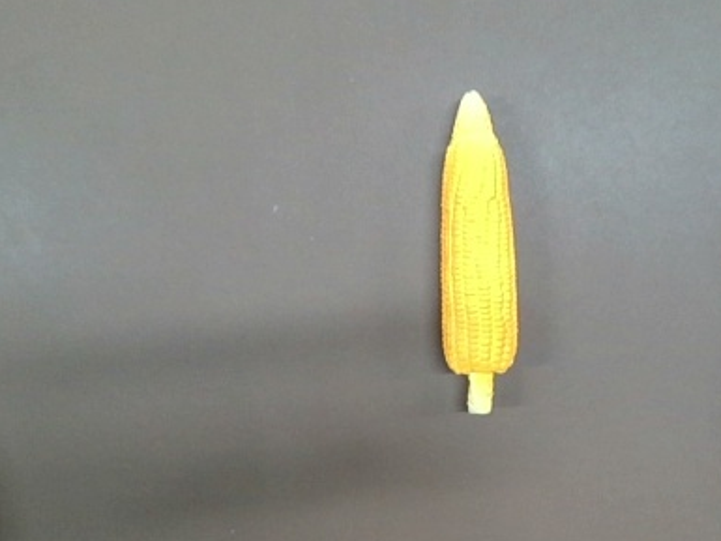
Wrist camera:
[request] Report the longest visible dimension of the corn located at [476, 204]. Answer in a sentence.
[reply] My estimate is 0.209 m.
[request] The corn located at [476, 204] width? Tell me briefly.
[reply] About 0.047 m.
